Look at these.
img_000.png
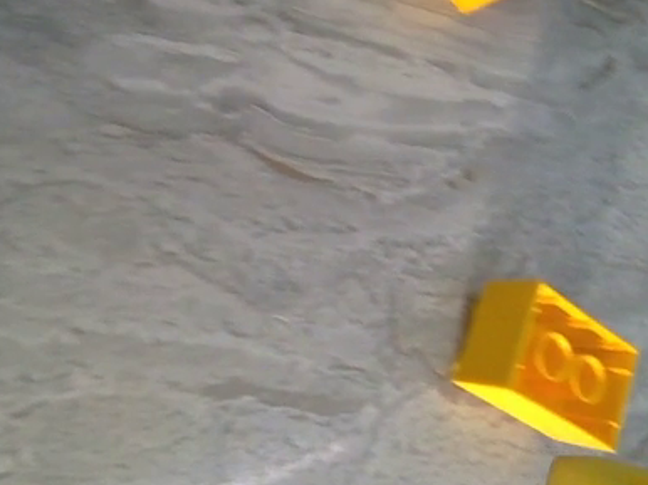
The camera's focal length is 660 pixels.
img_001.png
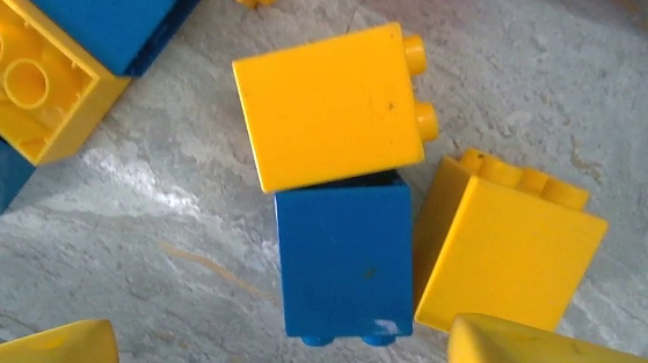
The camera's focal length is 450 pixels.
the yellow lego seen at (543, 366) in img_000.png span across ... 3.6 cm.
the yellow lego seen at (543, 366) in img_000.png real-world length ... 5.3 cm.
